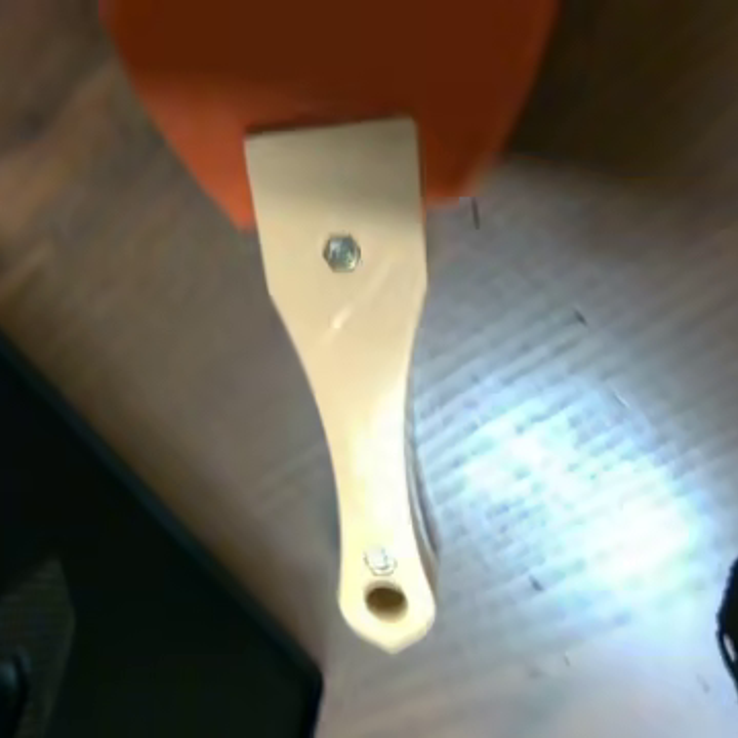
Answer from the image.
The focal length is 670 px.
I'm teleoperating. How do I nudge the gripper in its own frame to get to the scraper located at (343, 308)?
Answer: left: 0.1 in / up: 1.0 in / forward: 2.3 in
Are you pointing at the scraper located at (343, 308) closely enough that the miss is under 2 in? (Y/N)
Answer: Y
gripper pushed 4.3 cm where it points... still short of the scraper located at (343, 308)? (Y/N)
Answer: Y
